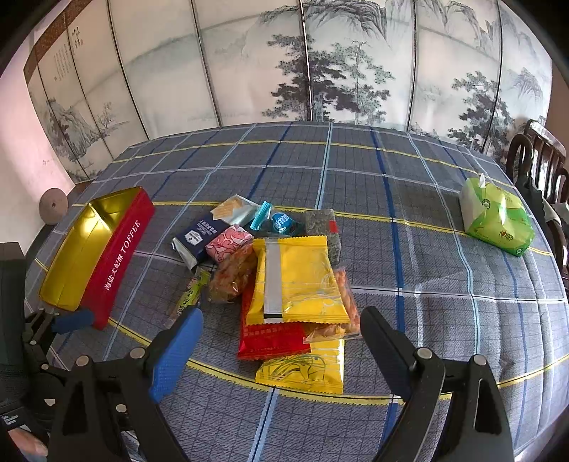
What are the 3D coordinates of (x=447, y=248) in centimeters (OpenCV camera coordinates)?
(21.8, 0.3, 22.4)

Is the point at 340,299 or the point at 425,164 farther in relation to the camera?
the point at 425,164

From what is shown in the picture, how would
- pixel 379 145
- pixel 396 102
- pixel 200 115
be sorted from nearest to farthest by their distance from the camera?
pixel 379 145 < pixel 396 102 < pixel 200 115

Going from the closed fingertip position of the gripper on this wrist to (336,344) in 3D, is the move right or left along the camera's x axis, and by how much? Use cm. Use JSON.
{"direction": "right", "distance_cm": 4.6}

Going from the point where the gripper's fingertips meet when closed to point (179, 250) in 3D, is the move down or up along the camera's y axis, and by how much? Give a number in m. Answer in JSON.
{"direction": "up", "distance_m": 0.031}

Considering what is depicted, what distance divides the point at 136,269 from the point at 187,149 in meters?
0.367

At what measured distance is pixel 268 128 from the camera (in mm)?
503

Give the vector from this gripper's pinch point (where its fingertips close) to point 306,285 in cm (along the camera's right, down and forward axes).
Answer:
(1.8, -0.7, 3.3)

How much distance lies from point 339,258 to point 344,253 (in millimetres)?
10

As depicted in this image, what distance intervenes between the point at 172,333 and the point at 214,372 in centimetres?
11.9

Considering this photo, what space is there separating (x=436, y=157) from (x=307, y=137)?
304 mm

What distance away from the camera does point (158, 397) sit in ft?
0.177

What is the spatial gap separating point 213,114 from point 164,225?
37.76 inches

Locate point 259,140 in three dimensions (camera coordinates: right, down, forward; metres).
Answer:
(-0.048, -0.243, 0.460)

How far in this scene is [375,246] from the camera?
241 mm

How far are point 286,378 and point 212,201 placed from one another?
0.890 ft

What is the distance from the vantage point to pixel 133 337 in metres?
0.195

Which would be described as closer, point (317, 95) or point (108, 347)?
point (108, 347)

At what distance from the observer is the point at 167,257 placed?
264 mm

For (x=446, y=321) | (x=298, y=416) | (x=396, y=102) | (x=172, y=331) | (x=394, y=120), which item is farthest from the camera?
(x=394, y=120)

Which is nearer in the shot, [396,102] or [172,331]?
[172,331]

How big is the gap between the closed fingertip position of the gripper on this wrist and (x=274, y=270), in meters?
0.045

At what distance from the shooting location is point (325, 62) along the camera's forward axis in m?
0.660

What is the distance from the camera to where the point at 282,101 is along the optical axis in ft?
2.795

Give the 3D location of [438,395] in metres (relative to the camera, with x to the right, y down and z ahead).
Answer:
(0.050, 0.047, 0.043)

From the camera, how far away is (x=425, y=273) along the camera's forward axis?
8.15 inches

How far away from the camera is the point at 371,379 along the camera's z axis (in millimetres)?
152
